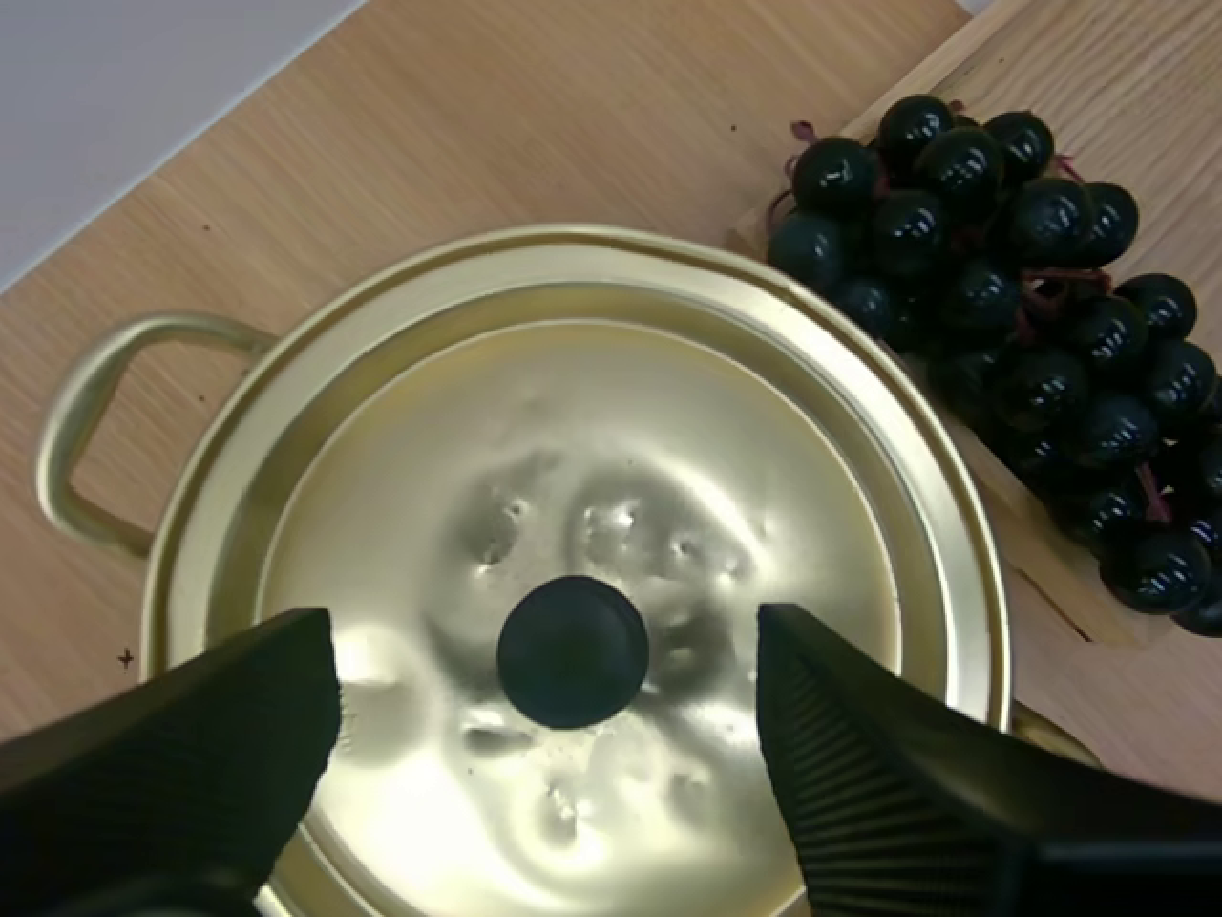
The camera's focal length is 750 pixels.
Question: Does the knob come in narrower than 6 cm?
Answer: Yes.

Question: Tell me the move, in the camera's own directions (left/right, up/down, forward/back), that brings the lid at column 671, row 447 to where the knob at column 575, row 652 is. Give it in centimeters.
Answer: Left 1.8 cm, down 3.8 cm and back 1.5 cm.

